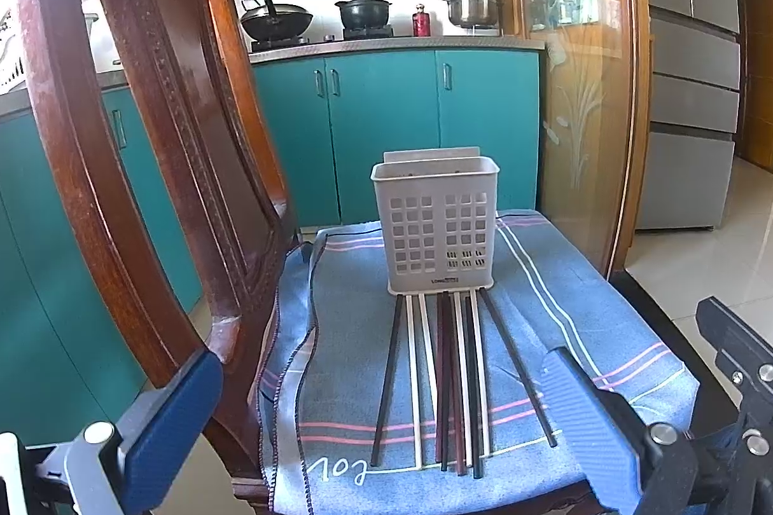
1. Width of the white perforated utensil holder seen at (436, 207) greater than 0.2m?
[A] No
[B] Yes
A
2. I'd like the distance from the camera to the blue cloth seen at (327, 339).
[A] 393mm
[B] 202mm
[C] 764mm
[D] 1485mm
A
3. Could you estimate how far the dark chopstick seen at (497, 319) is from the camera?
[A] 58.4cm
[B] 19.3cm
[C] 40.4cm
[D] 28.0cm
C
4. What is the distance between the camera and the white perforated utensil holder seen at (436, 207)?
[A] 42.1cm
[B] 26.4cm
A
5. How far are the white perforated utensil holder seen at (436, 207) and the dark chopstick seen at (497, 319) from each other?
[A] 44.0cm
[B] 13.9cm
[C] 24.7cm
B
